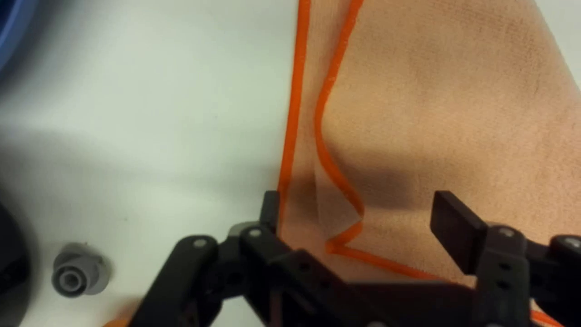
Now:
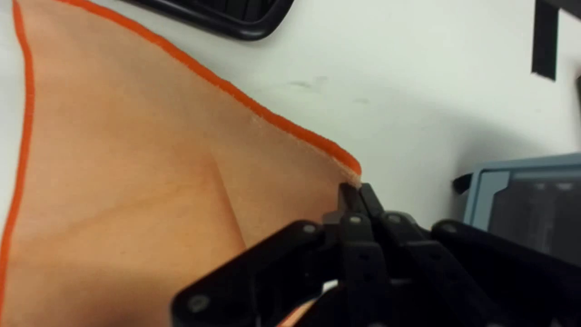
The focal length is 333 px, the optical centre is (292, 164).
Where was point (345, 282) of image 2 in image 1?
on the gripper
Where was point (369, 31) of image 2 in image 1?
out of view
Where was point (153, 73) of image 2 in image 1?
out of view
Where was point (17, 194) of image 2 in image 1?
[294, 141]
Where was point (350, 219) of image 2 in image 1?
on the gripper
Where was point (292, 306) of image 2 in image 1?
on the gripper
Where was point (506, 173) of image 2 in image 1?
out of view
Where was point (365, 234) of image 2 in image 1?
on the gripper
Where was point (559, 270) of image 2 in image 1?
on the gripper
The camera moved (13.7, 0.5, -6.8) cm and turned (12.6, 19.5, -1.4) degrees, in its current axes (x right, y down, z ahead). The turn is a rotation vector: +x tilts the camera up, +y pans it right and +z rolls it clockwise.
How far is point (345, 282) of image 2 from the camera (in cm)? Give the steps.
Match in image 1: it moves with the camera, so can't triangulate
Depth: about 8.8 cm
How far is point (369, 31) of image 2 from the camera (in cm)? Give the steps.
Match in image 1: out of view, so can't triangulate
Depth: about 35.4 cm
